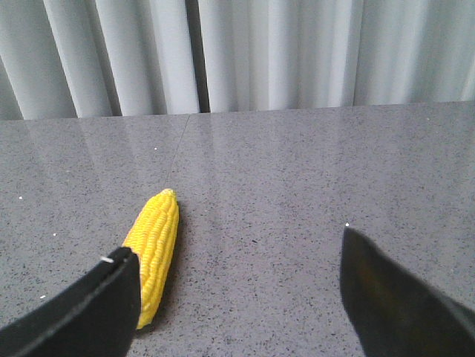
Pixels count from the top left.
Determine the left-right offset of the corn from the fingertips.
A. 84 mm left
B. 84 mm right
A
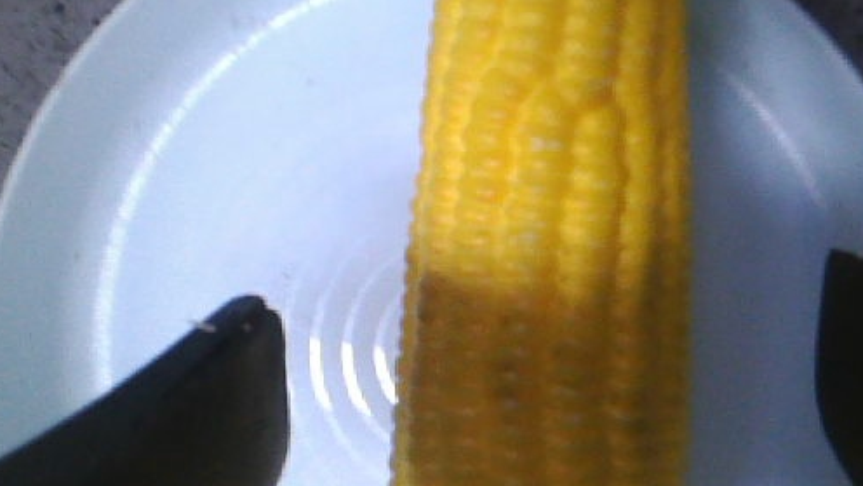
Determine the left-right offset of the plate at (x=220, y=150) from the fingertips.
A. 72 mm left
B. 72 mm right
A
